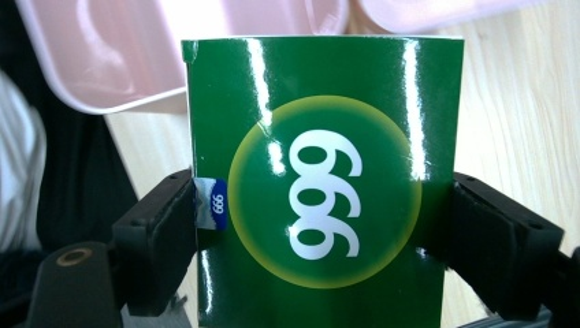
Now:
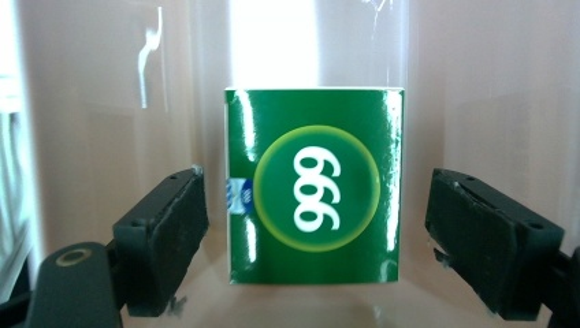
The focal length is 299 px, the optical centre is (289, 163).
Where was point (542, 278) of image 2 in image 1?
on the gripper
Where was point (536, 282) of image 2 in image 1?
on the gripper
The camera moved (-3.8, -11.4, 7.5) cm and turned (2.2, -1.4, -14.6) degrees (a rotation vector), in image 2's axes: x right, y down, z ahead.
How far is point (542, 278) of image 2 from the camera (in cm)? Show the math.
In image 1: it moves with the camera, so can't triangulate
Depth ≈ 6.6 cm
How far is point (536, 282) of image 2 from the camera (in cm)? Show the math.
In image 1: it moves with the camera, so can't triangulate
Depth ≈ 6.6 cm
